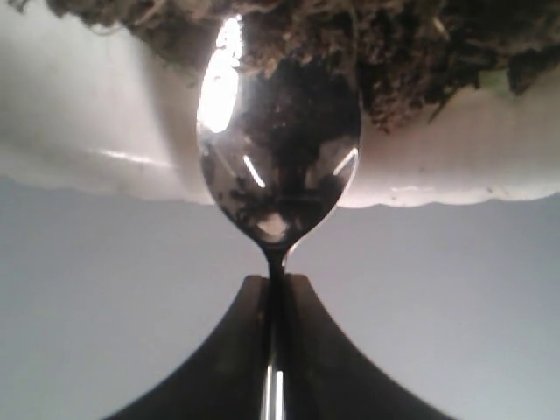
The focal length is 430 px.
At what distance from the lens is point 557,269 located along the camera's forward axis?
2.240 ft

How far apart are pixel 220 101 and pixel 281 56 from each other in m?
0.018

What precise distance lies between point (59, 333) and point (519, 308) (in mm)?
680

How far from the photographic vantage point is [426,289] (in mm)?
658

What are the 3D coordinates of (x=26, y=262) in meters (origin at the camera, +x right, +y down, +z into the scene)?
(-0.351, 0.099, 0.607)

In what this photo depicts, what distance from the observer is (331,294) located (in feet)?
2.099

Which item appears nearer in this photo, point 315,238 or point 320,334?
point 320,334

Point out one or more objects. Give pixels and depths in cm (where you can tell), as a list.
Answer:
- spoon (278, 166): 11.0 cm
- soil (393, 52)

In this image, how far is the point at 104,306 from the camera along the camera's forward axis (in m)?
0.618

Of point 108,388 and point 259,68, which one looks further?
point 108,388

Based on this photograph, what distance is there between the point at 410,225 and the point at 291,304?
598mm

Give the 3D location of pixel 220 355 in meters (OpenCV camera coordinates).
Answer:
(-0.010, 0.029, 0.077)

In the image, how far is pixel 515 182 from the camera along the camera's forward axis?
93mm

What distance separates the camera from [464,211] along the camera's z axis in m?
0.670

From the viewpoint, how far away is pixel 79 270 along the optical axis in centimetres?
61.6

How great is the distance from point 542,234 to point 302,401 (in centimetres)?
74.3

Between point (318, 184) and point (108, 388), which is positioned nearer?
point (318, 184)

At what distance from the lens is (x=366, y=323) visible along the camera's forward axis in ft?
2.110
